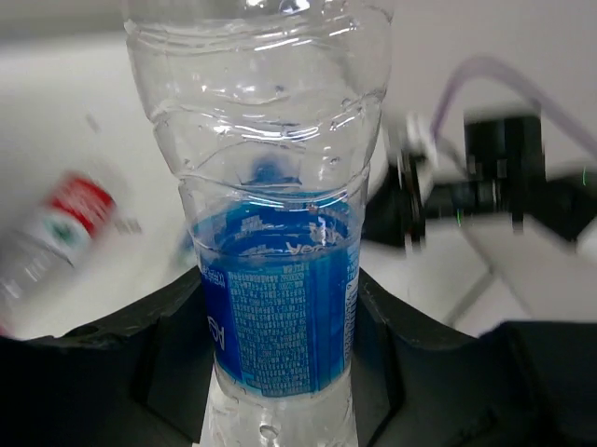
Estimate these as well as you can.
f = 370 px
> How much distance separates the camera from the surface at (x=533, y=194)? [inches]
13.4 in
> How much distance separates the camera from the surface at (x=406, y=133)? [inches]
14.3 in
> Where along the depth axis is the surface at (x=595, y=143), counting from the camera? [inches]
21.3 in
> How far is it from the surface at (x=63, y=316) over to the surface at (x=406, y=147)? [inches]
16.0 in
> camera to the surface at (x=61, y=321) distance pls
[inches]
15.4 in
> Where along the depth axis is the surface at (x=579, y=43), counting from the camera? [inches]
19.9 in
